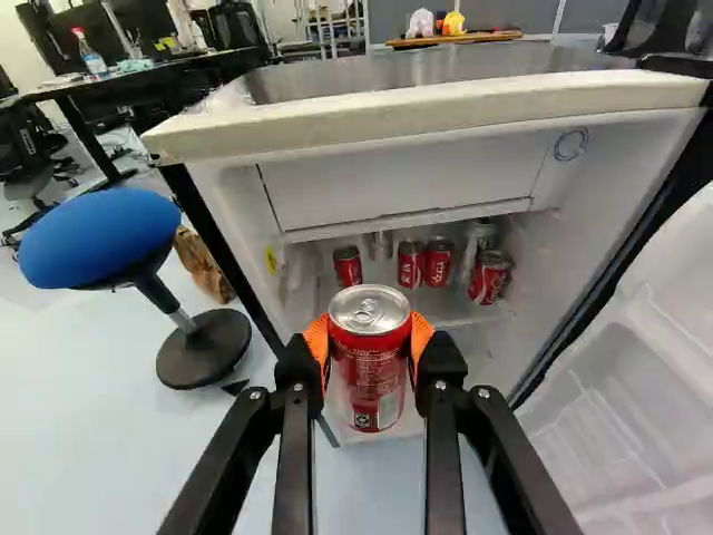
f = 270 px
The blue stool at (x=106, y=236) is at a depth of 21 inches.
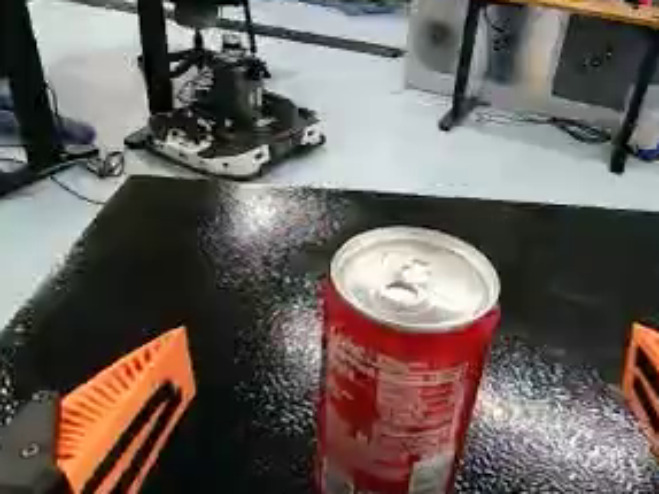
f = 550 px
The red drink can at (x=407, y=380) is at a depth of 7 inches.
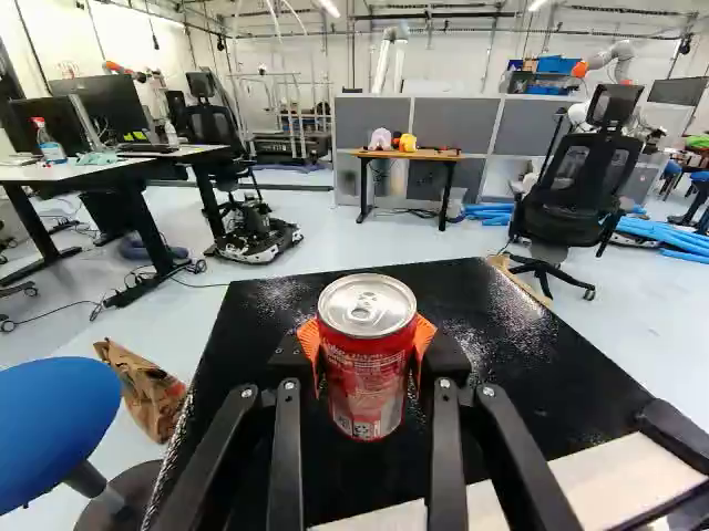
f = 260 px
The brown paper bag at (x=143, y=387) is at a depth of 35 inches.
